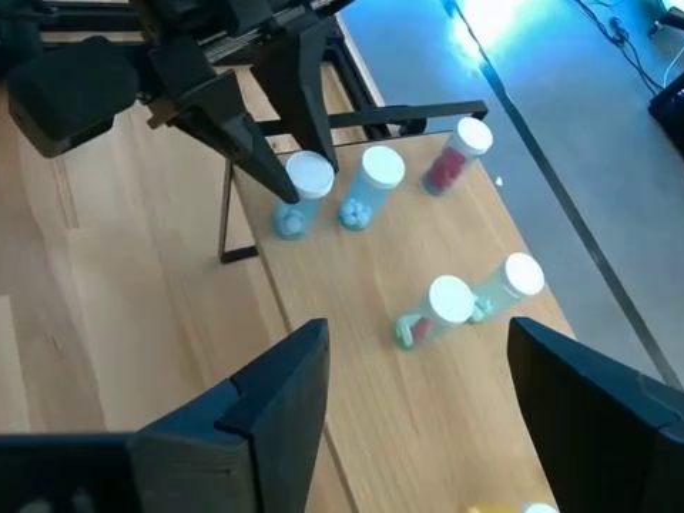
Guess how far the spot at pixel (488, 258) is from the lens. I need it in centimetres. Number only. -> 33.9
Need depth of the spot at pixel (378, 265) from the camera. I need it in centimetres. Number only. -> 30.9
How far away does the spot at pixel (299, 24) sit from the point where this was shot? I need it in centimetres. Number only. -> 25.1
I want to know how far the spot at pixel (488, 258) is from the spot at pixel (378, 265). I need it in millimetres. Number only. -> 90
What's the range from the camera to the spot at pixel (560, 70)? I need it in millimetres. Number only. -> 2289
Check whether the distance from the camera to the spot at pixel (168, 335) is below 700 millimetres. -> yes
